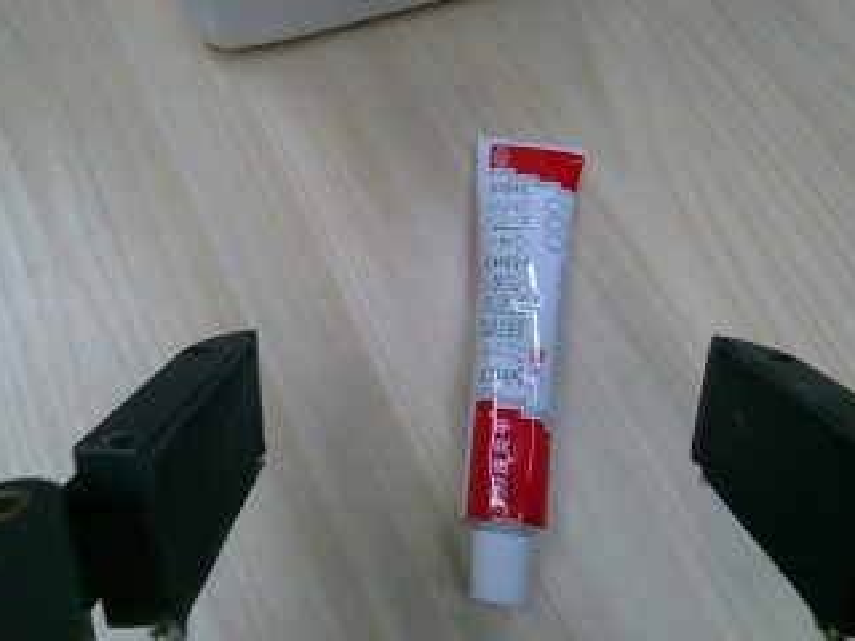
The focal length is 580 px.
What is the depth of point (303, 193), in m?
0.18
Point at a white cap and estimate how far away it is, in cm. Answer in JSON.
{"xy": [503, 548], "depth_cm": 13.9}
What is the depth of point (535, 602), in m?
0.15
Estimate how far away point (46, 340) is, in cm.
15.2
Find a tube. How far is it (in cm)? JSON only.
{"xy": [527, 169], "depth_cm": 17.7}
